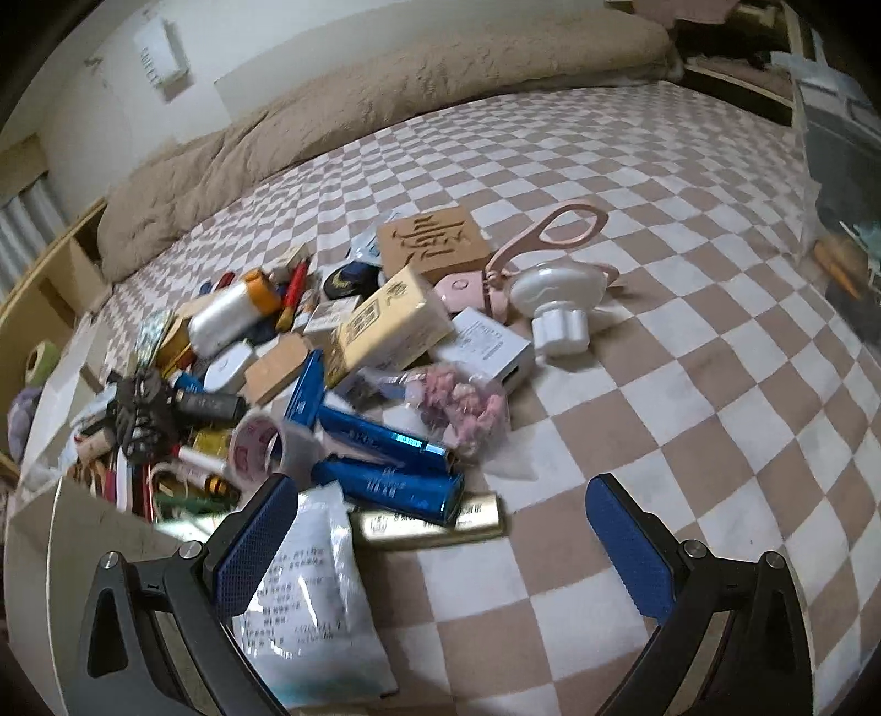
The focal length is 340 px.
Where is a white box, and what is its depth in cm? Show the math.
Position in the image: (488, 346)
Edges: (452, 333), (527, 376)
Apparent size = sqrt((527 - 452)**2 + (376 - 333)**2) = 86 px
True size ~ 4.4 cm
Distance = focal length * true size / apparent size = 340 * 4.4 / 86 = 17.4 cm
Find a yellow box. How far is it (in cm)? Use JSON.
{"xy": [405, 316], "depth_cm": 16.1}
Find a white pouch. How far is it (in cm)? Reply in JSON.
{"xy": [307, 635], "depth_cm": 9.3}
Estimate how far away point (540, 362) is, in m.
0.176
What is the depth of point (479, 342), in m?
0.168
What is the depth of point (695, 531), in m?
0.102
